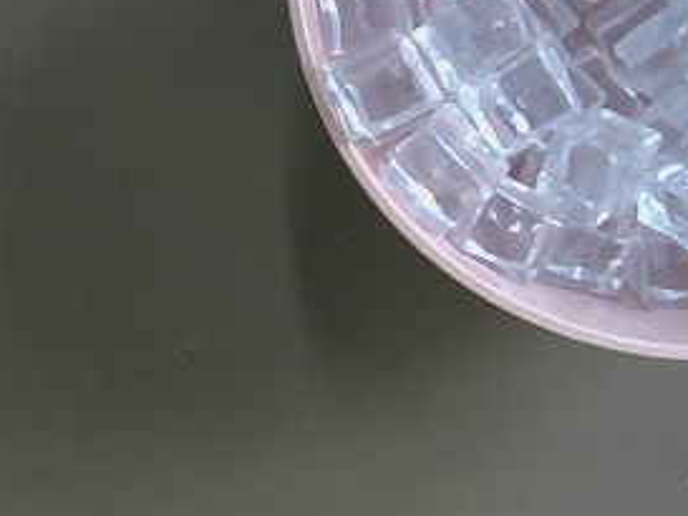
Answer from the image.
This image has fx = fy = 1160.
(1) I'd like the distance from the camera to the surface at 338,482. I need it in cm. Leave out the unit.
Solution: 38.3
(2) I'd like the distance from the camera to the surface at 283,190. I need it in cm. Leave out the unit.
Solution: 38.4
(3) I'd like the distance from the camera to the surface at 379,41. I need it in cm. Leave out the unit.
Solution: 29.8
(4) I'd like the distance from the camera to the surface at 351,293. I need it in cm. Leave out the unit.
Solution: 38.3
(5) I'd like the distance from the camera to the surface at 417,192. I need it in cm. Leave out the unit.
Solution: 29.8
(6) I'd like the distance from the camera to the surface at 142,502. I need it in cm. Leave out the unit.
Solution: 38.7
